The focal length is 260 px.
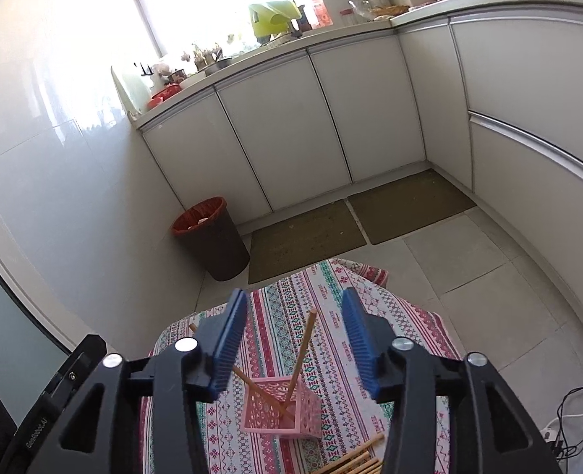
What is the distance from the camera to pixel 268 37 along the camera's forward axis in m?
1.21

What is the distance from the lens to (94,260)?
57.6 centimetres

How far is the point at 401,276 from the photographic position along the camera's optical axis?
770mm

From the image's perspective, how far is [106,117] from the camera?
0.73 metres

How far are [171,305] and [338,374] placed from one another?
72.6 centimetres

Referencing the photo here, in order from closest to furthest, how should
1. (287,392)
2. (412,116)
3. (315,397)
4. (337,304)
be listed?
(287,392)
(315,397)
(337,304)
(412,116)

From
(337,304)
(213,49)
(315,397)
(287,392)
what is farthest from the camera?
(213,49)

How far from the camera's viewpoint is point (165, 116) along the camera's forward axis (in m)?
0.93

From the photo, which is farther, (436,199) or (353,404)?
(436,199)

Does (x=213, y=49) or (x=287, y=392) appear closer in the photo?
(x=287, y=392)

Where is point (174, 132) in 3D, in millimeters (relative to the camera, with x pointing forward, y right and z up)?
(971, -508, 446)

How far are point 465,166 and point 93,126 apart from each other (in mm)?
1364

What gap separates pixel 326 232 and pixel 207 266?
1.722 feet

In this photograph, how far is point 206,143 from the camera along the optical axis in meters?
1.01

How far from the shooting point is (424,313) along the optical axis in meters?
0.39

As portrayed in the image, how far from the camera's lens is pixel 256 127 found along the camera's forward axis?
99.4 cm

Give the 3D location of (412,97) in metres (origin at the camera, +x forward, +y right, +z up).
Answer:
(0.926, 0.532, 0.611)

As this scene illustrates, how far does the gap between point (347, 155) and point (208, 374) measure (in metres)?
1.13

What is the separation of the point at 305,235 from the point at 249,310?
25.46 inches

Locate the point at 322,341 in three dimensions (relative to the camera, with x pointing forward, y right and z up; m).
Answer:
(0.419, 0.052, -0.180)

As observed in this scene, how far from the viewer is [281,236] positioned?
119.0cm

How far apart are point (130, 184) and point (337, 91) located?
2.928 feet

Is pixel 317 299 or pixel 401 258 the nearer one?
pixel 317 299
